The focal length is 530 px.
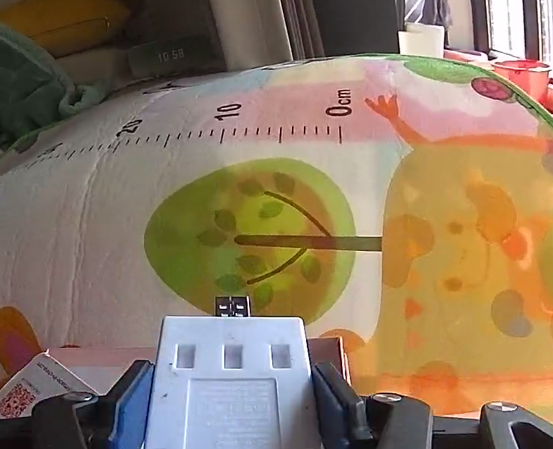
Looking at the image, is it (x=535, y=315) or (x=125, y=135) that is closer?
(x=535, y=315)

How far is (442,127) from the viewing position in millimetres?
438

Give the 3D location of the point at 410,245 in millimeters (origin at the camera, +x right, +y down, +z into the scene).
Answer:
(105, 16, 400)

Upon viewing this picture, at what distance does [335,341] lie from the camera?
1.001ft

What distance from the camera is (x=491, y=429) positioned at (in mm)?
78

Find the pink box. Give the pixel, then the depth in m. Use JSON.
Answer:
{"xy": [110, 356], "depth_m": 0.318}

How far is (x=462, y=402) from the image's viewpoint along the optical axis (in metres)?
0.342

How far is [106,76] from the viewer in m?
0.930

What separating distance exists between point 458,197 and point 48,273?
1.124 ft

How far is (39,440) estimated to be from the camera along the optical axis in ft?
0.238

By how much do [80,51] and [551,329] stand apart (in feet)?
3.097

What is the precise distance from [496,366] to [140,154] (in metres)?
0.342

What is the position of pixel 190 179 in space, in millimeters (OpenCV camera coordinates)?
(-70, -37, 427)

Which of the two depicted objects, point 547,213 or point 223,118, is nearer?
point 547,213

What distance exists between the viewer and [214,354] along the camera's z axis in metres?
0.126

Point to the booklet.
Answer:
(29, 390)

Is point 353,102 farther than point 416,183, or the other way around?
point 353,102

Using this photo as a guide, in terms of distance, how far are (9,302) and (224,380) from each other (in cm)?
35.1

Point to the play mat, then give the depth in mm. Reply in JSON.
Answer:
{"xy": [505, 232], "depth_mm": 400}

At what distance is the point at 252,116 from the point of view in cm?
46.6
